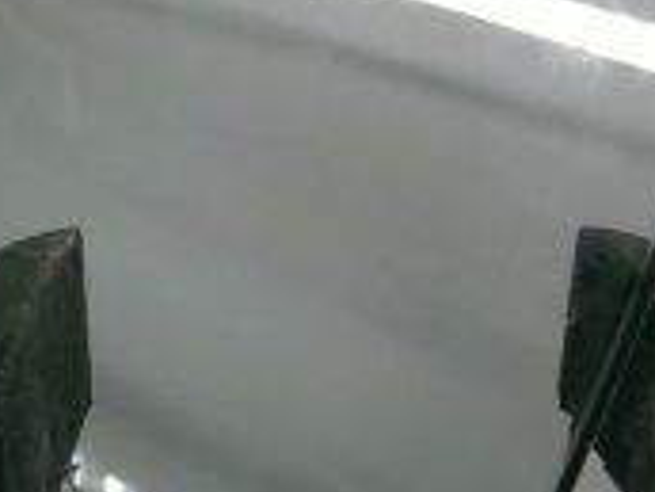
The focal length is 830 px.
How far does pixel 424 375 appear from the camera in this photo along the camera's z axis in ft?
0.462

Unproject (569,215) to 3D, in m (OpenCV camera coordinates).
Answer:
(0.041, -0.005, 0.144)

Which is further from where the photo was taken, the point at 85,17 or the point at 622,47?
the point at 85,17

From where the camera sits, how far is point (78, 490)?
0.489 feet

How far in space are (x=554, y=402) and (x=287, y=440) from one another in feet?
0.145

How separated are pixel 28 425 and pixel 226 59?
0.377 ft

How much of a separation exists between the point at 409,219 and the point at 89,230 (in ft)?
0.217

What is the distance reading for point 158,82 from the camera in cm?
17.7

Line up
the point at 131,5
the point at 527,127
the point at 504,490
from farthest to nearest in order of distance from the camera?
the point at 131,5 > the point at 527,127 > the point at 504,490

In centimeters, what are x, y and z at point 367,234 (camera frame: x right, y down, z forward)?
(0.7, -0.2, 15.2)

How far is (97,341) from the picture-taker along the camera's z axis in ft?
0.521

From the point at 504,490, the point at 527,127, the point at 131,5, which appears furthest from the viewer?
the point at 131,5

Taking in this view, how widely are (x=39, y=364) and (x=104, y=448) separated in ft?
0.251

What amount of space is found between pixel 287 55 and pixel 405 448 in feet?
0.272

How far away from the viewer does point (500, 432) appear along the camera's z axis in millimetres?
135

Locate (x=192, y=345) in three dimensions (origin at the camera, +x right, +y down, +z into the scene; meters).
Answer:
(-0.025, 0.018, 0.153)

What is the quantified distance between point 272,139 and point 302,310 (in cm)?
3.7

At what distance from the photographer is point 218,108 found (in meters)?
0.171

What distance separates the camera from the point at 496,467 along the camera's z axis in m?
0.133

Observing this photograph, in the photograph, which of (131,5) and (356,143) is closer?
(356,143)

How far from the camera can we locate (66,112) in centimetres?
18.1

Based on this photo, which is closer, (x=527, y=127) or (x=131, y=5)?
(x=527, y=127)

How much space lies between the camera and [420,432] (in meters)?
0.138
